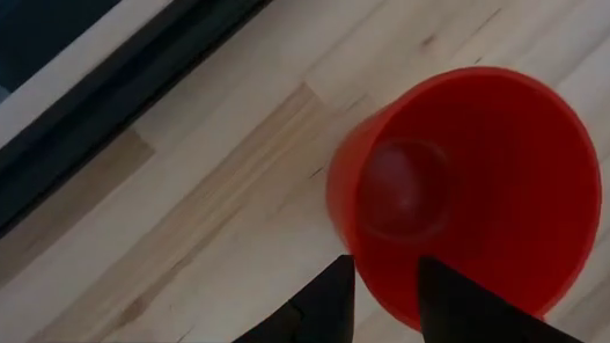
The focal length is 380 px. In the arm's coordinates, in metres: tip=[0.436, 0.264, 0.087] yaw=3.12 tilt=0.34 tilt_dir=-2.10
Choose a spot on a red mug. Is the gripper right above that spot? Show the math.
Red mug: at (464, 185)
Going straight down, the gripper lands at: (347, 237)
Error right in the image ≈ 0.056 m
Error up in the image ≈ 0.027 m
Image right, in the arm's axes = (cos(yaw), sin(yaw)) = (cos(3.12), sin(3.12)) = (-1.000, 0.022)
Image up, in the arm's axes = (-sin(yaw), cos(yaw)) = (-0.022, -1.000)
Move = error right · image right + error up · image up = 0.056 · (-1.000, 0.022) + 0.027 · (-0.022, -1.000) = (-0.057, -0.026) m
Goal = tip + move = (0.436, 0.264) + (-0.057, -0.026) = (0.379, 0.238) m
Length of the move = √((-0.057)² + (-0.026)²) = 0.063 m
Lined up (within 0.02 m)? 0.063 ≥ 0.02, so no
